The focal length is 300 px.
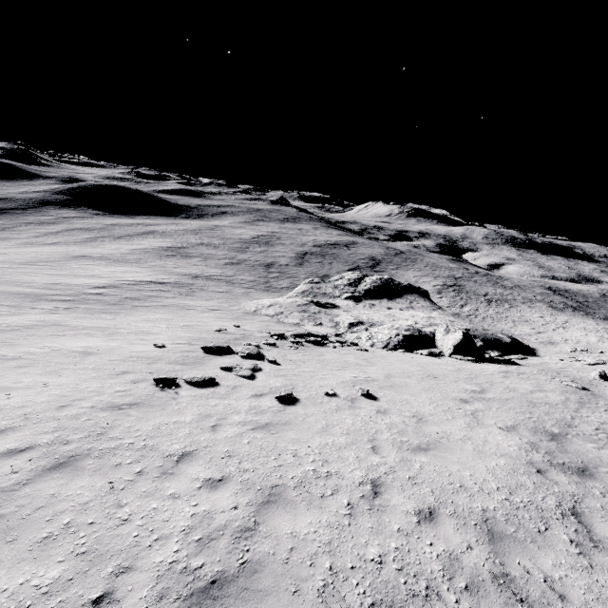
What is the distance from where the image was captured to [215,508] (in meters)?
5.34

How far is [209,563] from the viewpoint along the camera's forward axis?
439cm

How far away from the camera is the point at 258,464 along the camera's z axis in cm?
662

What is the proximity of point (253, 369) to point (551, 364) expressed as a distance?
20974 mm

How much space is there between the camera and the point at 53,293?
81.5ft

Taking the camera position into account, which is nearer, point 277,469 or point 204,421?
point 277,469

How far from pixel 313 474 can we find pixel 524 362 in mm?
20939

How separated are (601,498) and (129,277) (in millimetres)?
41786

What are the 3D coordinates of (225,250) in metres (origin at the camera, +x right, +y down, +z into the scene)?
(-18.37, -12.58, 71.25)

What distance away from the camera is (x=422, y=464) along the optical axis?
7305 mm

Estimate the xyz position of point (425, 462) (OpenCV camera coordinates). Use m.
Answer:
(2.95, 3.85, 7.40)

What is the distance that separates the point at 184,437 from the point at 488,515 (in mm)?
6683

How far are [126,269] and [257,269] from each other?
22.5 meters

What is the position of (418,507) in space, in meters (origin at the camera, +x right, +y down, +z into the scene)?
(2.23, 3.97, 5.93)

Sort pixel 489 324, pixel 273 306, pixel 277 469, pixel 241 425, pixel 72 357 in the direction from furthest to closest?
pixel 489 324
pixel 273 306
pixel 72 357
pixel 241 425
pixel 277 469

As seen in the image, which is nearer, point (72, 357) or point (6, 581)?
point (6, 581)

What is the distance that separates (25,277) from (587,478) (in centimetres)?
4070

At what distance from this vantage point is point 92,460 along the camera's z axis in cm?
614

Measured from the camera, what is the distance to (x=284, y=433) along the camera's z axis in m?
7.94

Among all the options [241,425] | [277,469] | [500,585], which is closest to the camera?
[500,585]

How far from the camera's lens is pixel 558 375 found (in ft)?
53.9

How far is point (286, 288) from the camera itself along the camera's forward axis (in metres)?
48.9
